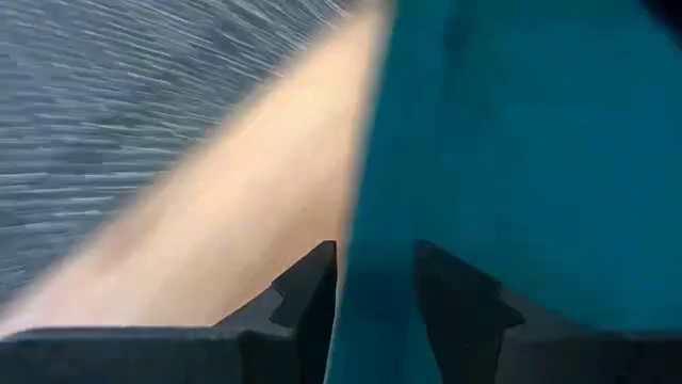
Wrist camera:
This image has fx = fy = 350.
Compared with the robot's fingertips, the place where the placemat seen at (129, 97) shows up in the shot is higher.
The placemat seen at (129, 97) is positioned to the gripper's left.
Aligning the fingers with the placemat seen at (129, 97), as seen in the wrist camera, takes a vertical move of 47 millimetres up.
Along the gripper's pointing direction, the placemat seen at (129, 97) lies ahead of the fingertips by 26 millimetres.
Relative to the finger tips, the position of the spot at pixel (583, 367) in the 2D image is lower.
